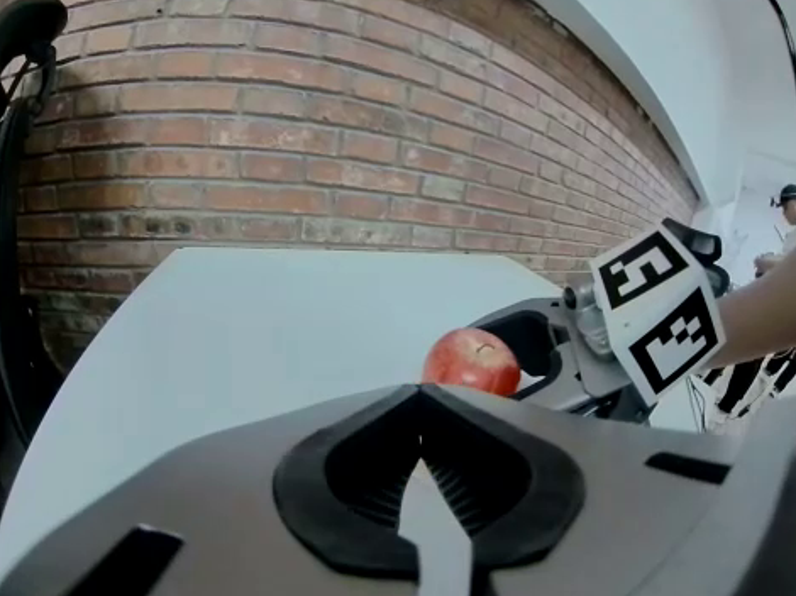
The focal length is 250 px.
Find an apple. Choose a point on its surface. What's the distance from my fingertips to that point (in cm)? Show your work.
Where the fingertips would meet: pixel (437, 386), depth ≈ 11.0 cm
Apple: pixel (469, 361), depth ≈ 17.4 cm
Ahead = object depth - fingertip depth = 17.4 - 11.0 = 6.4 cm
Right of the fingertips ≈ 2.8 cm
Down from the fingertips ≈ 1.2 cm
Total distance = √(ahead² + right² + down²) = √(6.4² + 2.8² + 1.2²) = 7.1 cm
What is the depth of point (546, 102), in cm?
59.8
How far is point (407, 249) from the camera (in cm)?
60.7
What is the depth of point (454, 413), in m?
0.083
